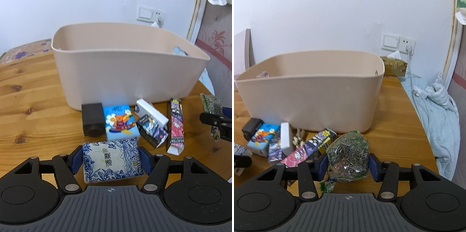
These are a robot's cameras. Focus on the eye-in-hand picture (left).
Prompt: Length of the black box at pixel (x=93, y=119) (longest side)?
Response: Around 5.2 centimetres

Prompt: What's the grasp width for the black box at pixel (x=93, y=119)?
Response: Around 3.2 centimetres

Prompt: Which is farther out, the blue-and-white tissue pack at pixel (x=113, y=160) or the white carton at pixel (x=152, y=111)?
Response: The white carton

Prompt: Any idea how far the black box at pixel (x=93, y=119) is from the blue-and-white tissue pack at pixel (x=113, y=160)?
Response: Around 7.5 centimetres

